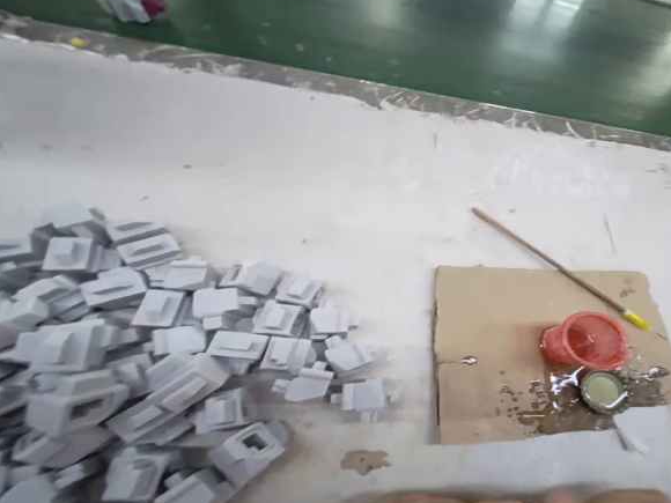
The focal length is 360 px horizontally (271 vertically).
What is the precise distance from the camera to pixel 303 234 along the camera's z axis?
0.750 feet

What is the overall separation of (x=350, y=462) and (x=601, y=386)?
0.14 metres

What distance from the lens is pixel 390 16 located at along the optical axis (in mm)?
3143

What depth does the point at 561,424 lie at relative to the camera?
0.500 feet

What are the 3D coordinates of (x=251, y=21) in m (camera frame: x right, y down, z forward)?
(-0.060, -0.250, 0.353)

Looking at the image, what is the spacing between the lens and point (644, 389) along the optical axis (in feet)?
0.51

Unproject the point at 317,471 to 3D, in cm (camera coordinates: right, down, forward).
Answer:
(-0.7, 12.7, 16.1)

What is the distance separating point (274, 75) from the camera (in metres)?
0.30

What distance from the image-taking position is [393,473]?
6.20 inches

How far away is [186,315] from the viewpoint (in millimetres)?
195

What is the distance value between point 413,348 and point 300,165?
0.552 feet

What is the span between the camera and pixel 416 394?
17.4cm

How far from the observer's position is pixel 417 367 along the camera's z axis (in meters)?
0.18

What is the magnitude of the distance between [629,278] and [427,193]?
15.8 cm

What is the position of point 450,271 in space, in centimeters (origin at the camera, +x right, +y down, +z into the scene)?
(6.7, 1.5, 20.6)

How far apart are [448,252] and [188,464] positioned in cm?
17.7
